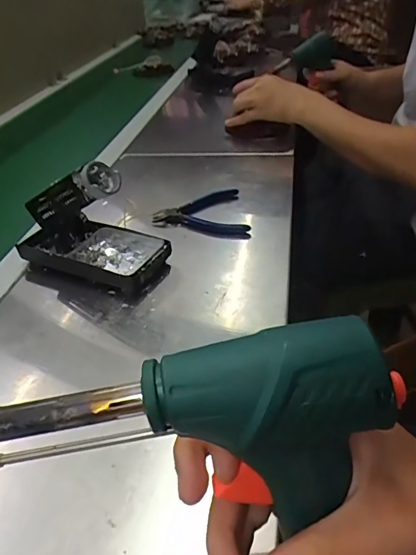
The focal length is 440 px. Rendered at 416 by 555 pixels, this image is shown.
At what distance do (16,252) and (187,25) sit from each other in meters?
2.487

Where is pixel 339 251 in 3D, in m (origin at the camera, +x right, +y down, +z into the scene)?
(0.269, -0.054, 0.896)

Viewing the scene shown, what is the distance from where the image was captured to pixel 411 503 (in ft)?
0.558

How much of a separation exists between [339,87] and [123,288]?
2.381 feet

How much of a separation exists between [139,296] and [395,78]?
786mm

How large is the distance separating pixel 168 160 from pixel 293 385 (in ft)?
2.245

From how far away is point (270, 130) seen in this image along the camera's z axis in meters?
0.809

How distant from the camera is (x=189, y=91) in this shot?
1.346 metres

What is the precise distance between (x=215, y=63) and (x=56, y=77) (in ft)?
1.821

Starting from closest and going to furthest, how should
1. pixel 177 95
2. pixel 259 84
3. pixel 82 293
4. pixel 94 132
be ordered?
pixel 82 293, pixel 259 84, pixel 177 95, pixel 94 132

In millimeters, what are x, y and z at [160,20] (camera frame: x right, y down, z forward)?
(-277, -1501, 2568)

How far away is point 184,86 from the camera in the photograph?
1.350 meters

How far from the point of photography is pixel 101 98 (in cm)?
158.4

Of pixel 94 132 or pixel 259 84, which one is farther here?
pixel 94 132

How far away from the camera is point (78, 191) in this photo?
43.4cm

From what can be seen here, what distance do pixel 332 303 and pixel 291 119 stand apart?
384 mm

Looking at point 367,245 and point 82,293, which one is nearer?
point 82,293

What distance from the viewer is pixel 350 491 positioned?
17.6cm

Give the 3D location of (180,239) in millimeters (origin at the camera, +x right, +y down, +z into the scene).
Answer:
(-34, -46, 539)

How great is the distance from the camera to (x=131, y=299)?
458 millimetres

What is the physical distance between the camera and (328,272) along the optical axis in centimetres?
91.1

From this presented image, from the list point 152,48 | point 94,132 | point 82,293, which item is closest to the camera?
point 82,293

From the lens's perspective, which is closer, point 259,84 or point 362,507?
point 362,507
